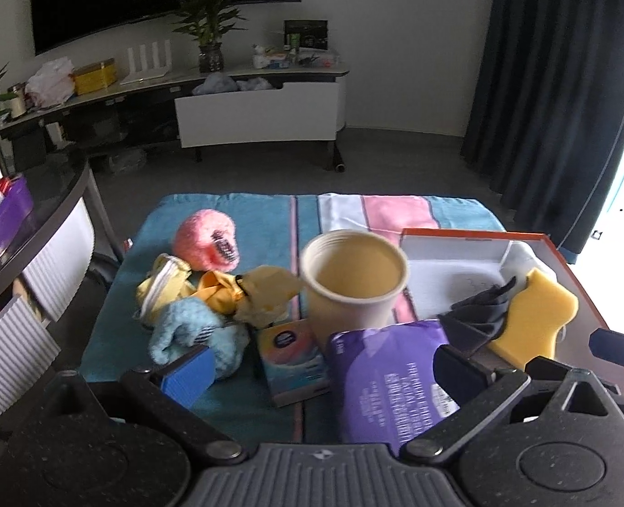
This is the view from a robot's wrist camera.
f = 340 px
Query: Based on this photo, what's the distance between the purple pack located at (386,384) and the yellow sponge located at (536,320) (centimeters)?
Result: 19
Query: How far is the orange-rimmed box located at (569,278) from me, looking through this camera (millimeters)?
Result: 347
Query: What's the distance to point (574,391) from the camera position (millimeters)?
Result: 68
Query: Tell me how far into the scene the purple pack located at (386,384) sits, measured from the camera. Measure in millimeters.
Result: 217
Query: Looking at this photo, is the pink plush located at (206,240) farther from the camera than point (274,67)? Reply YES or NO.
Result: NO
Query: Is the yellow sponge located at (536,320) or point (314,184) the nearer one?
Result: yellow sponge located at (536,320)
